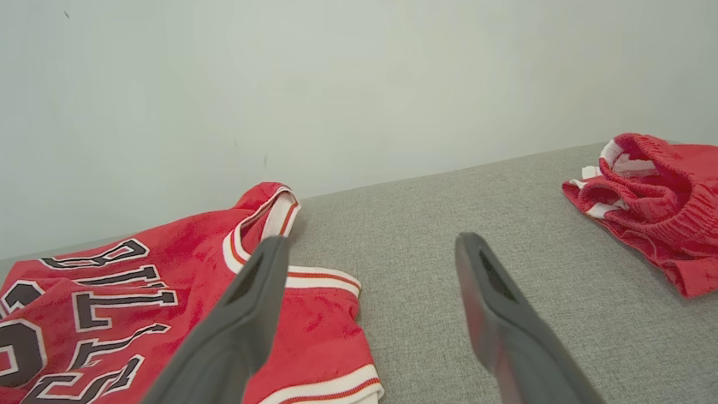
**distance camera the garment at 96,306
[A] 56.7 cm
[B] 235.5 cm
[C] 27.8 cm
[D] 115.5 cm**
[C] 27.8 cm

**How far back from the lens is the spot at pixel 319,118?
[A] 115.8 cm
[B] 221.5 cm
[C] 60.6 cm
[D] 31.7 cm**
[C] 60.6 cm

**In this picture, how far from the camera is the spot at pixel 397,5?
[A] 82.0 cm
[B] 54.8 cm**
[B] 54.8 cm

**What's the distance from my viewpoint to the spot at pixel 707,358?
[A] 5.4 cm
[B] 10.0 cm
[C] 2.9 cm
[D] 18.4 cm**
[D] 18.4 cm

